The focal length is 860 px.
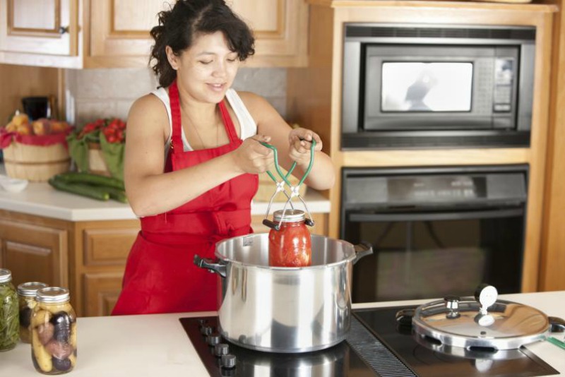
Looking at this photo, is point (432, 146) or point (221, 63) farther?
point (432, 146)

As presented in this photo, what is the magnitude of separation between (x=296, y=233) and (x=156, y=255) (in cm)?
61

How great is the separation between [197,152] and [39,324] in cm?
75

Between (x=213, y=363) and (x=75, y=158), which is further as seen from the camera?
(x=75, y=158)

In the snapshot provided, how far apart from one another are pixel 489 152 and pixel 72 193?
1547 millimetres

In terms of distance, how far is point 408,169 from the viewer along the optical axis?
10.2 ft

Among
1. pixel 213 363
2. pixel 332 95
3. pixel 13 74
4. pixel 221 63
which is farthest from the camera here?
pixel 13 74

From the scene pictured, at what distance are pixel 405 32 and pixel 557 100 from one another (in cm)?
65

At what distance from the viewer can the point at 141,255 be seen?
214 cm

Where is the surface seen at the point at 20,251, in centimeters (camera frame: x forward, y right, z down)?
(315, -96, 23)

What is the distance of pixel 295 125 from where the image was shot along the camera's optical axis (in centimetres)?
327

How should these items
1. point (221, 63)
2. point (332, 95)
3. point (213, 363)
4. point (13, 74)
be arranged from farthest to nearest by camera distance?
point (13, 74) → point (332, 95) → point (221, 63) → point (213, 363)

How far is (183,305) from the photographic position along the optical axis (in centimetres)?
210

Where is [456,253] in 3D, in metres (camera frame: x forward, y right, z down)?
(3.26, 0.66, 0.24)

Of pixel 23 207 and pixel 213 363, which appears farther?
pixel 23 207

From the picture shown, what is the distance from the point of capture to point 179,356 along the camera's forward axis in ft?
5.30

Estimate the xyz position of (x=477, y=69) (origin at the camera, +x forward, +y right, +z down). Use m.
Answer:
(3.14, 0.71, -0.43)

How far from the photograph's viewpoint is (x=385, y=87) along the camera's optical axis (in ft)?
10.0

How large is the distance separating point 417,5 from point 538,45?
1.70 ft

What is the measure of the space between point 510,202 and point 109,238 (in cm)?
149

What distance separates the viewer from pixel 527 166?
10.6ft

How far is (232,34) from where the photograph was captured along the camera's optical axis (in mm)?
2021

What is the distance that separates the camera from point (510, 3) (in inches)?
122
